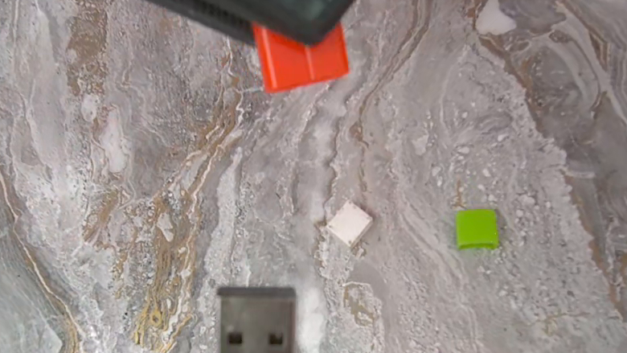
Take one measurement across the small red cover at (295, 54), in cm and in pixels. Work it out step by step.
True size ~ 1.7 cm
Edge pixels: (259, 60), (345, 47)
Apparent size = sqrt((345 - 259)**2 + (60 - 47)**2) = 87 px
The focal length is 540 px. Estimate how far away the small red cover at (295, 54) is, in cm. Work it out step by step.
Distance = focal length * true size / apparent size = 540 * 1.7 / 87 = 10.6 cm
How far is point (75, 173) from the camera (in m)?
0.33
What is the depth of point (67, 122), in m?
0.34
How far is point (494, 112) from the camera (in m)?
0.28
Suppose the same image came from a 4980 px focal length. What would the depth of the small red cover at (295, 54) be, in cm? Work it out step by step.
Distance = focal length * true size / apparent size = 4980 * 1.7 / 87 = 97.3 cm
